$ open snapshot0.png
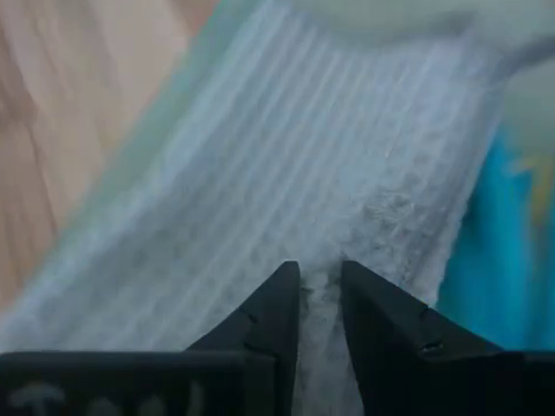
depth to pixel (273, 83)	0.21 m.
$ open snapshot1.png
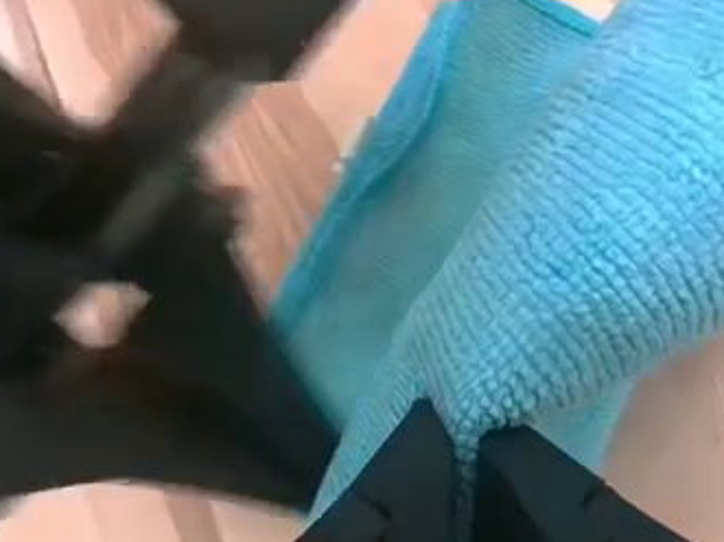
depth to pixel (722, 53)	0.10 m.
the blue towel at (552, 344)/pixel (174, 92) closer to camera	The blue towel at (552, 344).
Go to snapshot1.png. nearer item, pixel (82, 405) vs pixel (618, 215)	Pixel (618, 215).
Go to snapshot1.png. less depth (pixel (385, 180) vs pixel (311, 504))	Pixel (311, 504).
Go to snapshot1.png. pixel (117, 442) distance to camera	0.13 m.
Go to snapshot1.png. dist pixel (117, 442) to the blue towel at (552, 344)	0.08 m.
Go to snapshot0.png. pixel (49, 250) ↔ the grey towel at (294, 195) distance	0.12 m.
